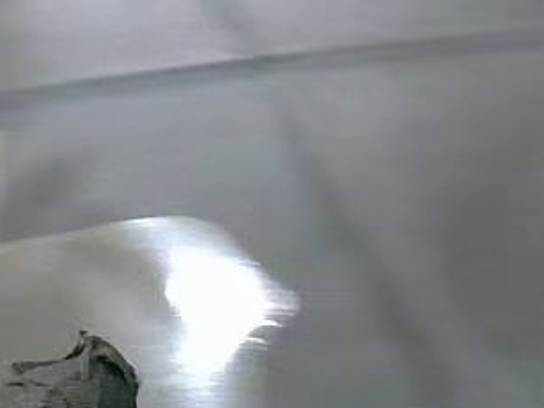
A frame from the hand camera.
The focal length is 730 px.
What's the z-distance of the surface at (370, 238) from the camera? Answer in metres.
0.163 m
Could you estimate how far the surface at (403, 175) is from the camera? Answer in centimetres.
18.4 cm
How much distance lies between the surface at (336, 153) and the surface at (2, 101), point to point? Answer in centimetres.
10.2 cm
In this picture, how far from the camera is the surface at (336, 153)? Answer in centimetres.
19.4 cm
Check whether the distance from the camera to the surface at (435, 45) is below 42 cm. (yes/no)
yes
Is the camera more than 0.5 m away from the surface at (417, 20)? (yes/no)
no
